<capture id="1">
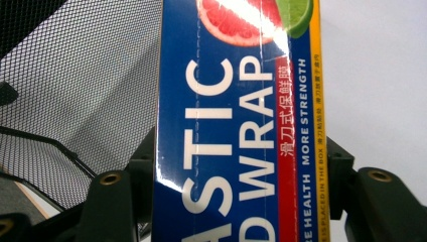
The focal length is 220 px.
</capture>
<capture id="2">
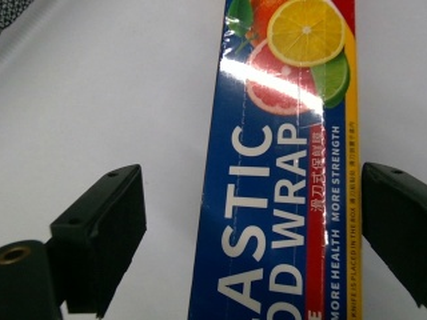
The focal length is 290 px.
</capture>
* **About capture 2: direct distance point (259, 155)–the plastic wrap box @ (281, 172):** 1 cm
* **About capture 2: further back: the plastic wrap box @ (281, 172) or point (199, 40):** Point (199, 40)
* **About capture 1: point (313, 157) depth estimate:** 6 cm
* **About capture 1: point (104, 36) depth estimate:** 33 cm
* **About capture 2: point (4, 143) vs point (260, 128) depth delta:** 9 cm
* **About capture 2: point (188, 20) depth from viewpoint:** 19 cm
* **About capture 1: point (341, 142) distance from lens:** 25 cm
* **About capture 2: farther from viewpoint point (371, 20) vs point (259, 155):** Point (371, 20)
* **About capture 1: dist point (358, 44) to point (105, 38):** 35 cm
